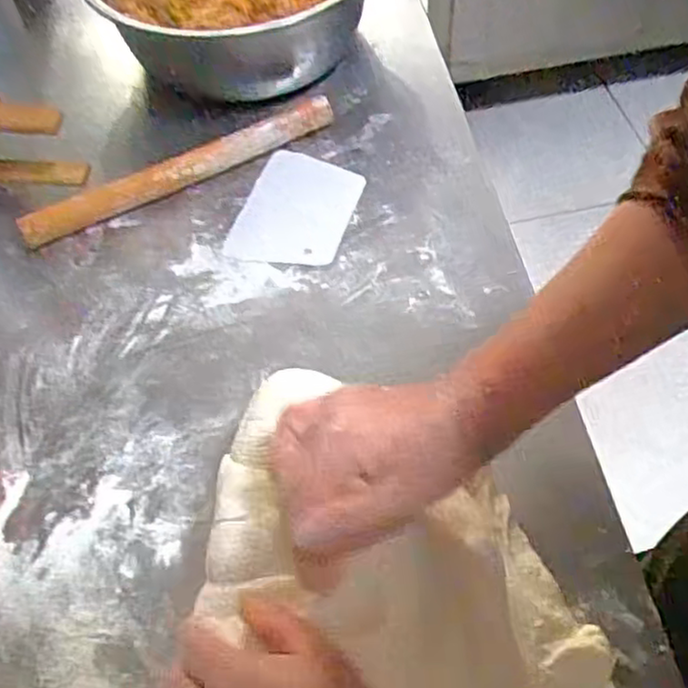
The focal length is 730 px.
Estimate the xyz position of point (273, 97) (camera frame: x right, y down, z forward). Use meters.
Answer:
(-0.069, -0.241, 0.711)

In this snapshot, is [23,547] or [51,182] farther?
[51,182]

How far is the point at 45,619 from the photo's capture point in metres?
0.461

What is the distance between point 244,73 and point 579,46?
1322 millimetres

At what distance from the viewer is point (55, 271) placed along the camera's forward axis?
0.605m

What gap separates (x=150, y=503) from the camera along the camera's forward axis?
498 mm

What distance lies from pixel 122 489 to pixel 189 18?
41.2 centimetres

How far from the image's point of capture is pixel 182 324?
0.576 m

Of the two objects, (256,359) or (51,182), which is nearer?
(256,359)

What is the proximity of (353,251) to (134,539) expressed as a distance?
0.284 m

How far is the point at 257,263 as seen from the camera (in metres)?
0.604

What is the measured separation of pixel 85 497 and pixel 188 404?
0.095 metres

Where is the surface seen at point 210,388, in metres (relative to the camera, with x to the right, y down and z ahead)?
(-0.100, 0.033, 0.543)

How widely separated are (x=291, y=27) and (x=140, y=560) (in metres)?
0.442

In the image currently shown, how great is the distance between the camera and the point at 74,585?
47.2cm

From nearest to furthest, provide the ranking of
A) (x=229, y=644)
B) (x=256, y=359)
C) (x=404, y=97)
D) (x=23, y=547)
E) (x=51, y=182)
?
1. (x=229, y=644)
2. (x=23, y=547)
3. (x=256, y=359)
4. (x=51, y=182)
5. (x=404, y=97)

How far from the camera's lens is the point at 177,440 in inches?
20.52

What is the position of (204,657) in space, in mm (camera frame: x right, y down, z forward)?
(-65, 147, 340)

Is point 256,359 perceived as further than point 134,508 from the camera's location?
Yes

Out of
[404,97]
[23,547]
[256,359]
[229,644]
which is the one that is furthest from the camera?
[404,97]

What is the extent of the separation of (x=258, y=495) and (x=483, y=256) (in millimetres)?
304

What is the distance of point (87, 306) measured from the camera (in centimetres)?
58.4

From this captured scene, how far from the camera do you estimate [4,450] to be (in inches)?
20.52
